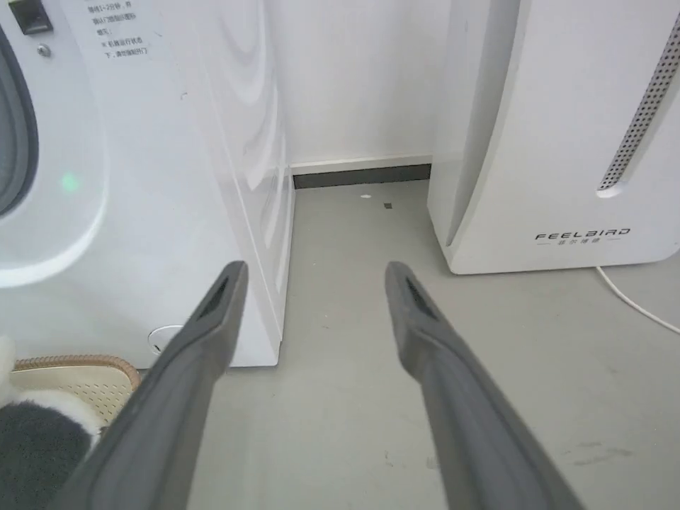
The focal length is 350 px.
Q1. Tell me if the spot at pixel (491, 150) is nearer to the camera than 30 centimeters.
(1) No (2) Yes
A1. (1)

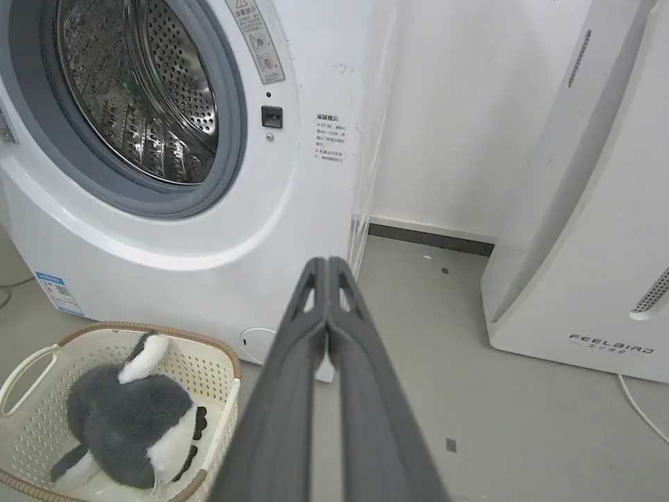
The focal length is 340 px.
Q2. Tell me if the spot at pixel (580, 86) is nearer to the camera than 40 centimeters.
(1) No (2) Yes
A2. (1)

